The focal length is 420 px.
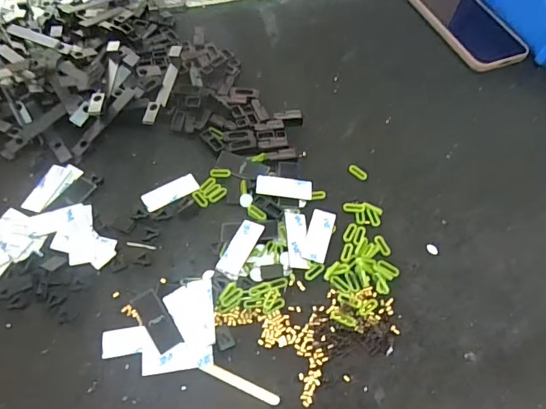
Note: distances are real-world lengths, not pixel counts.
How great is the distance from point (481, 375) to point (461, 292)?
0.064m

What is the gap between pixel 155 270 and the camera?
1.126ft

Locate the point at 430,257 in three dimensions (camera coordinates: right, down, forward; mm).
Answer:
(136, 46, 364)

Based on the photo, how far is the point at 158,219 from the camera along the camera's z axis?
14.51 inches

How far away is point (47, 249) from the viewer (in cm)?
34.4

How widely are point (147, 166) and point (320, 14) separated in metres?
0.304

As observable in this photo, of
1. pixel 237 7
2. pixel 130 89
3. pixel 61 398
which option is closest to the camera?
pixel 61 398

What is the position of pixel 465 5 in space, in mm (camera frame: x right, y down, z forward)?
(261, -270, 572)

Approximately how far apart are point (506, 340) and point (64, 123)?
434 mm

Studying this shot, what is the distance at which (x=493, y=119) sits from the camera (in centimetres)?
45.4

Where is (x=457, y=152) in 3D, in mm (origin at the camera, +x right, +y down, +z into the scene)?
(185, -52, 424)

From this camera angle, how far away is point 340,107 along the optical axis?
0.453 metres

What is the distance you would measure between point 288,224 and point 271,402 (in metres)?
0.142

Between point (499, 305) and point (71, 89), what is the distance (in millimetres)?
435

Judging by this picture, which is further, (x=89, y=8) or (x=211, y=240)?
(x=89, y=8)

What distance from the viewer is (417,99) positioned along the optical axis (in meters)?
0.467

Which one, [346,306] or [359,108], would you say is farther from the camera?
[359,108]

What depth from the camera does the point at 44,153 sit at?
0.394 metres

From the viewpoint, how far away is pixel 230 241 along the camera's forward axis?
1.170 feet

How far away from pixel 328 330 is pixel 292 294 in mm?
40

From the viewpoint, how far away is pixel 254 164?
1.316ft

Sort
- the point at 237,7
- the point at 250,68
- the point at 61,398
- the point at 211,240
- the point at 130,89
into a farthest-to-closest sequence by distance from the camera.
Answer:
the point at 237,7 → the point at 250,68 → the point at 130,89 → the point at 211,240 → the point at 61,398
